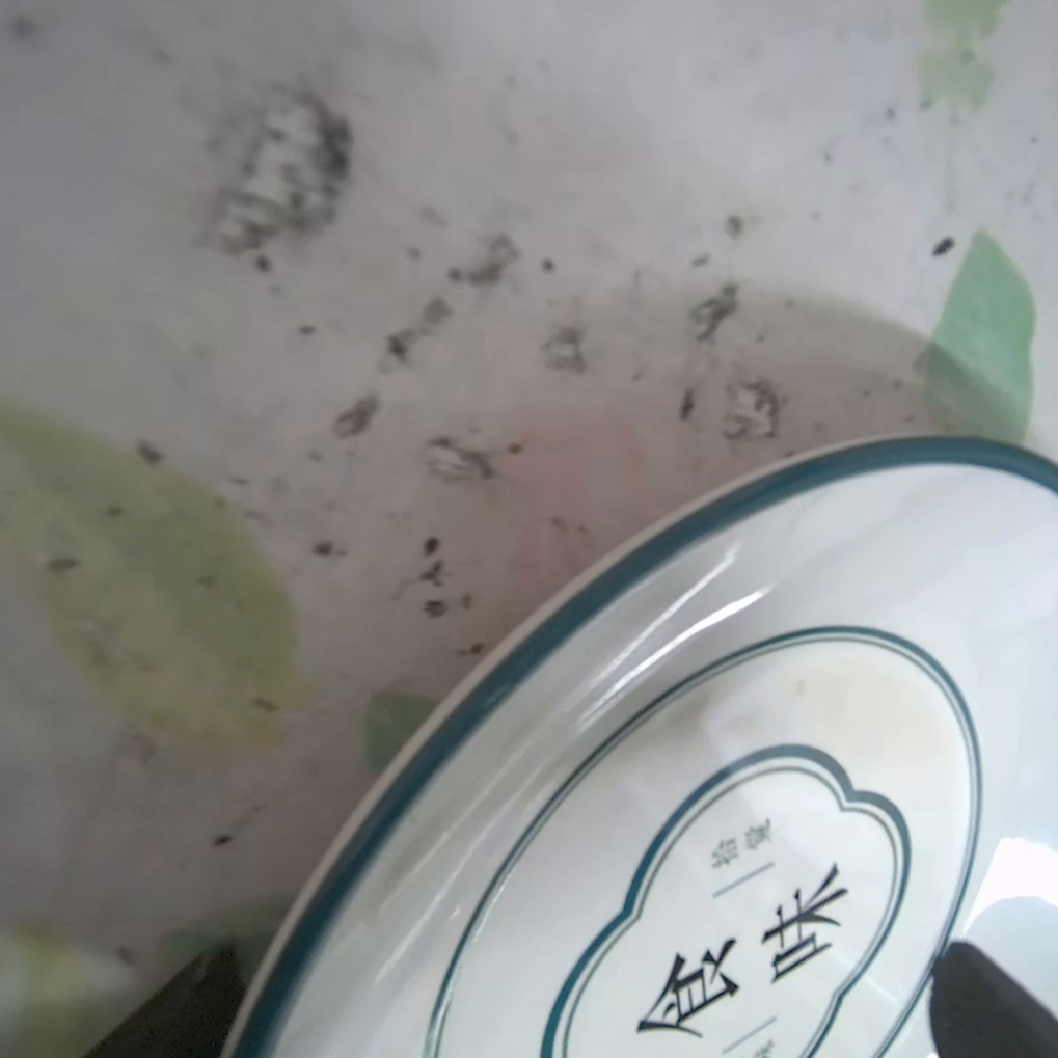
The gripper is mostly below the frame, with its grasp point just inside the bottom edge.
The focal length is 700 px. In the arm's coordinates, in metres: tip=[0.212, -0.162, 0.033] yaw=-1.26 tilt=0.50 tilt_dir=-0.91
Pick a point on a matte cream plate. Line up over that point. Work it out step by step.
Matte cream plate: at (801, 755)
Spot straight below the gripper: (540, 916)
Gap right in the picture: about 0.051 m
Gap up in the picture: about 0.013 m
Picture right, in the arm's axes = (cos(yaw), sin(yaw)) = (cos(-1.26), sin(-1.26)) = (0.306, -0.952)
Picture up, in the arm's axes = (-sin(yaw), cos(yaw)) = (0.952, 0.306)
Move = gap right * picture right + gap up * picture up = 0.051 * (0.306, -0.952) + 0.013 * (0.952, 0.306) = (0.028, -0.045) m
Goal = tip + move = (0.212, -0.162) + (0.028, -0.045) = (0.240, -0.207) m
Distance to move = sqrt(0.028^2 + (-0.045)^2) = 0.053 m
Lined up to begin with (within 0.02 m)? 0.053 >= 0.02, so no
